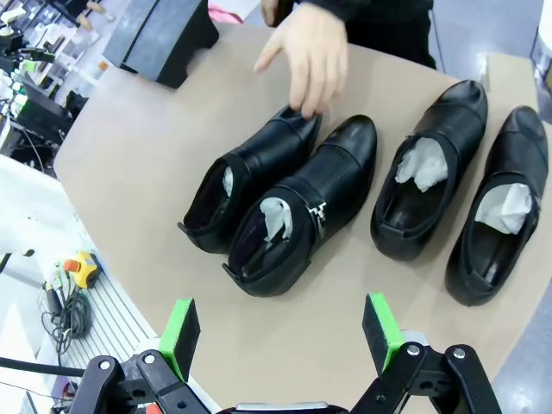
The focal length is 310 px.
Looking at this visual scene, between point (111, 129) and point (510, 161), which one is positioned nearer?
point (510, 161)

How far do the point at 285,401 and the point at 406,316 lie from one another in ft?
0.629

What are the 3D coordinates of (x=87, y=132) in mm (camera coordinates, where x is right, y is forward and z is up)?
(-561, 791, 242)

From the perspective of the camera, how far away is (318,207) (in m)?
0.337

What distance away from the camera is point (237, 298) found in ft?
1.424

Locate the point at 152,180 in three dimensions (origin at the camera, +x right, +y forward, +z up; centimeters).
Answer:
(-24.6, 58.5, 6.6)

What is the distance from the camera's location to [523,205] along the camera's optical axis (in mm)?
238

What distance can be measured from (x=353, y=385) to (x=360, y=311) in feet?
0.306

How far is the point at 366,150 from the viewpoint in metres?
0.380

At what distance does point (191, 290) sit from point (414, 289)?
1.072 ft

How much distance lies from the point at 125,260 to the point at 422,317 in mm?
521

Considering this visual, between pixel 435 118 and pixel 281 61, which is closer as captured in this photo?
pixel 435 118

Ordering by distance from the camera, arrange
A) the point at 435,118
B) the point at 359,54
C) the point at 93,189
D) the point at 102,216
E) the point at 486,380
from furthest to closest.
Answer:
the point at 93,189 > the point at 102,216 > the point at 359,54 > the point at 435,118 > the point at 486,380

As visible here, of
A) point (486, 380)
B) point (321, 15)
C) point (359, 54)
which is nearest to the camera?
point (486, 380)

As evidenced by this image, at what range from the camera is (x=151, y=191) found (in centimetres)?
57.8

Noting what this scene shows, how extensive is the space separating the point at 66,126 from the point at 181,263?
302.8 centimetres

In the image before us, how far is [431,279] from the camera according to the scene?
0.333m

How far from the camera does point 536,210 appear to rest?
0.228 meters

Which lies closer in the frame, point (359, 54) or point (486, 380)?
point (486, 380)

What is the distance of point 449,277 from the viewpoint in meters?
0.286

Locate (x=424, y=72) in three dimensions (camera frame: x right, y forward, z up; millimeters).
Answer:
(227, 407, 217)

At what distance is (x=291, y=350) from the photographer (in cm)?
38.1

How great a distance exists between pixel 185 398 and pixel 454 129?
347 mm
